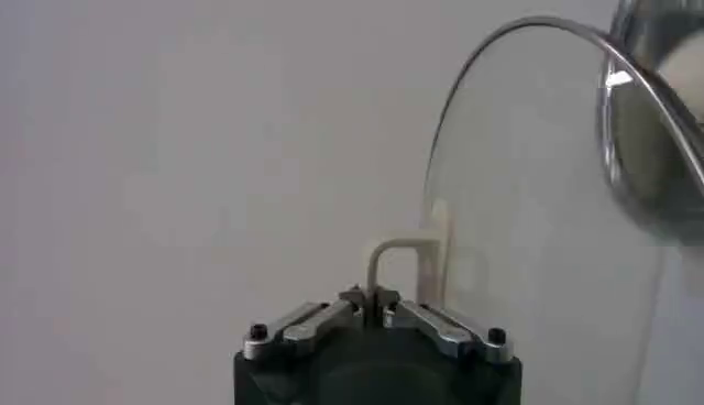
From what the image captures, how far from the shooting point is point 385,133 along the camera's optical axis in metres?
0.610

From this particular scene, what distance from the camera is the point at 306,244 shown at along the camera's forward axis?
657mm

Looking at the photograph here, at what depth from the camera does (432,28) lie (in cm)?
58.0

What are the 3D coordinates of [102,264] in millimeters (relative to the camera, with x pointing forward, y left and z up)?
(712, 488, -122)

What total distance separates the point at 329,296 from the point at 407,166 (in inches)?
10.62

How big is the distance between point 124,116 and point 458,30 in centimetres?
61.9

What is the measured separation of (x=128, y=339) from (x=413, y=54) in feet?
2.452

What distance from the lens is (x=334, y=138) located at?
24.75 inches

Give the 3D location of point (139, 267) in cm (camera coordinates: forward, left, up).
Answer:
(69.8, 40.7, -12.6)

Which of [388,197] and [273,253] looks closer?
[388,197]

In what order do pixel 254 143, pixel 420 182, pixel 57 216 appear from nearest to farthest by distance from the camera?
1. pixel 420 182
2. pixel 254 143
3. pixel 57 216

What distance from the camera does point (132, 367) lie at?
28.01 inches

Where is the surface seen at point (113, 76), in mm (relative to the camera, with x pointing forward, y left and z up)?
(681, 446, 239)

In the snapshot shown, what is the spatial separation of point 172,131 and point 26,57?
1.053ft

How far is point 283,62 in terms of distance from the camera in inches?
24.96

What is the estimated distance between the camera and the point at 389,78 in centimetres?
60.1

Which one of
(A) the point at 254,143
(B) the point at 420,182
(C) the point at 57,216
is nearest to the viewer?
(B) the point at 420,182

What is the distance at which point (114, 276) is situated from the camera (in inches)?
27.91

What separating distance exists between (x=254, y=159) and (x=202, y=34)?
0.241 m

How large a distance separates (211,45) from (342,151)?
1.009ft

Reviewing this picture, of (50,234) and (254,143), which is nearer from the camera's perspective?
(254,143)

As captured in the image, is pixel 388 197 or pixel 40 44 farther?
pixel 40 44

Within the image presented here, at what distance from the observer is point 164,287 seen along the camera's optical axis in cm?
69.8
